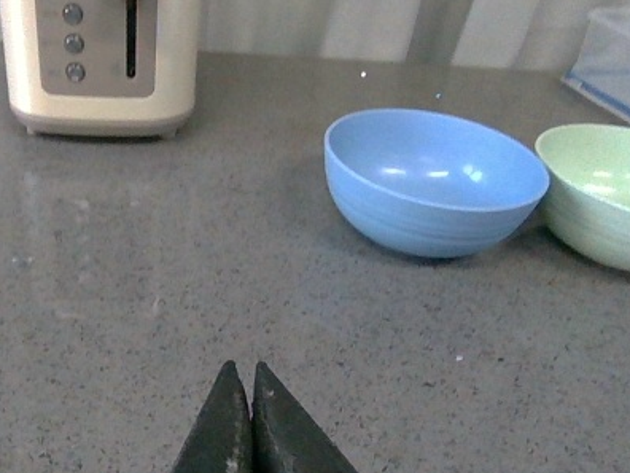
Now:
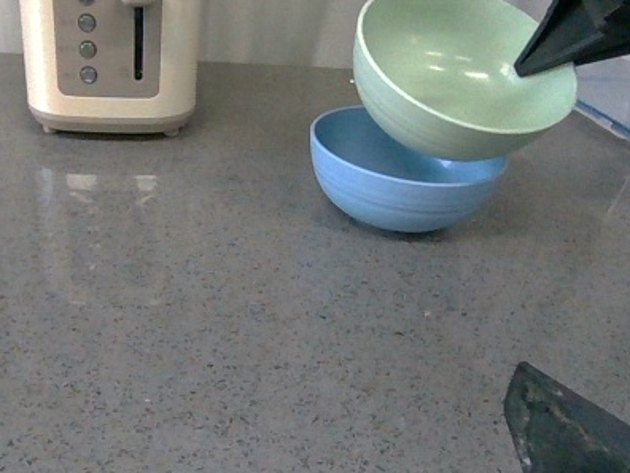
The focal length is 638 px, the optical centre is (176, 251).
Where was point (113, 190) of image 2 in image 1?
[102, 204]
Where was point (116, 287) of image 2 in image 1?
[104, 326]
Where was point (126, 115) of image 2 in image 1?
[117, 116]
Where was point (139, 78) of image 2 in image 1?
[131, 76]
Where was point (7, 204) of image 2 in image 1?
out of view
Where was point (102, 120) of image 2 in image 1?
[91, 121]
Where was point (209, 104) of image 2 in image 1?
[209, 101]
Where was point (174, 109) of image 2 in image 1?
[170, 109]
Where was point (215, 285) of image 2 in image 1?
[217, 323]
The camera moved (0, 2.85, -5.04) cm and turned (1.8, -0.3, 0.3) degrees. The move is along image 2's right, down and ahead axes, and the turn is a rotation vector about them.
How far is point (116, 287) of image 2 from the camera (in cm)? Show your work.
Match in image 1: (104, 326)
Lens distortion: small
With the camera's turn undone = (104, 326) rotated by (-1.8, 0.3, -0.3) degrees = (108, 347)
Parallax in y = 347 - 287 = 60 px
Pixels from centre = 347 - 251 = 96 px
Depth = (focal length * move down - pixels from centre * move ahead) / parallax = (638 * 2.85 - 96 * (-5.04)) / 60 = (1818.3 - (-483.84)) / 60 = 2302.14 / 60 = 38.4 cm
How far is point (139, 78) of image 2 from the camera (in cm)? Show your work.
Match in image 1: (131, 76)
Lens distortion: small
With the camera's turn undone = (131, 76) rotated by (-1.8, 0.3, -0.3) degrees = (134, 98)
Parallax in y = 98 - 78 = 20 px
Pixels from centre = 98 - 251 = -153 px
Depth = (focal length * move down - pixels from centre * move ahead) / parallax = (638 * 2.85 - (-153) * (-5.04)) / 20 = (1818.3 - 771.12) / 20 = 1047.18 / 20 = 52.4 cm
